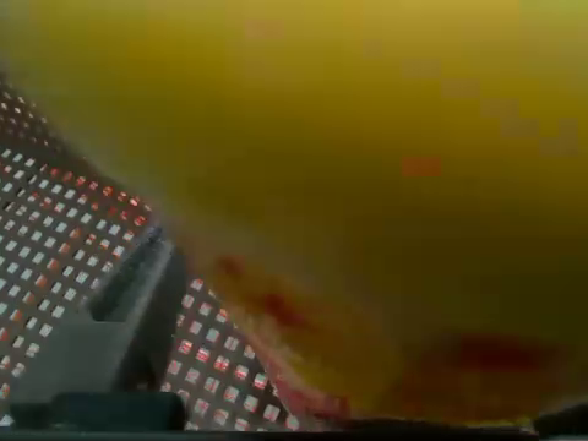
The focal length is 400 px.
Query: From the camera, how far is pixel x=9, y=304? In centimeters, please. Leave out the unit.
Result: 24.5
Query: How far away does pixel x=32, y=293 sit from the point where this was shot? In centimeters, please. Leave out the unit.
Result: 24.7
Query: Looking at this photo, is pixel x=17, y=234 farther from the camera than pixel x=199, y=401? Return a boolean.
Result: true
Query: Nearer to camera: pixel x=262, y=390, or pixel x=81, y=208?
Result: pixel x=262, y=390
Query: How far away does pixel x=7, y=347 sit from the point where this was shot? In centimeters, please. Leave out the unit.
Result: 23.4
